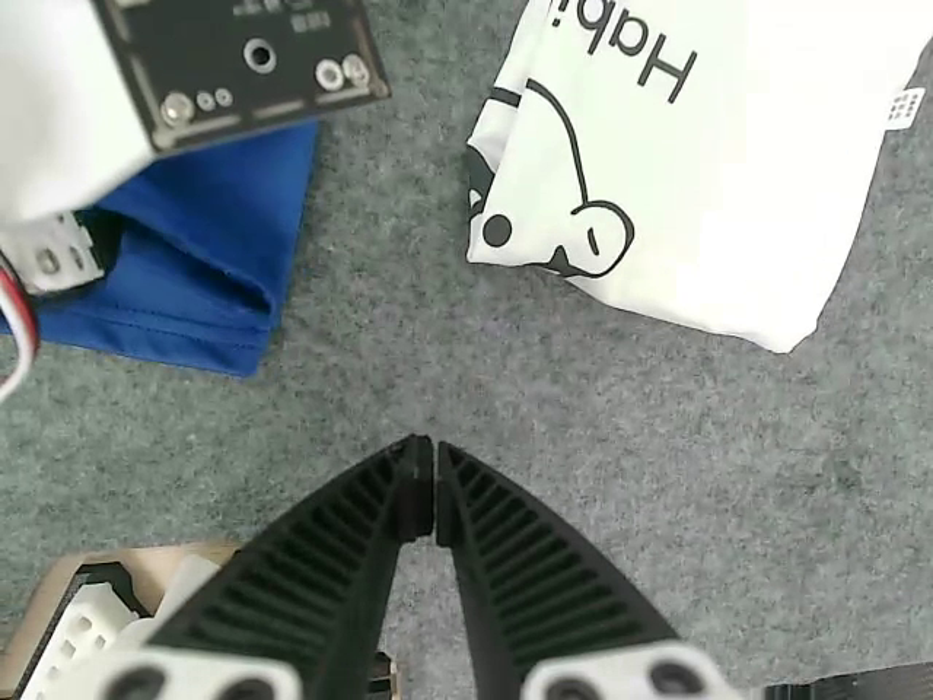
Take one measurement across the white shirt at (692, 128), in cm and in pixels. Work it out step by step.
Real span ≈ 14.2 cm
Endpoints: (501, 68), (870, 185)
Span in pixels = √((870 - 501)² + (185 - 68)²) = 387 px
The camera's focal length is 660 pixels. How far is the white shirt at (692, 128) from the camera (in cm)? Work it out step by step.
Distance from the camera = focal length × real span / span in pixels = 660 × 14.2 / 387 = 24.2 cm
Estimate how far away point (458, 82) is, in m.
0.239
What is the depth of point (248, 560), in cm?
9.0
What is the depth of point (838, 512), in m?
0.305
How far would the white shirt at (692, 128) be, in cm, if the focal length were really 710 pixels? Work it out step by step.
Distance from the camera = focal length × real span / span in pixels = 710 × 14.2 / 387 = 26.1 cm
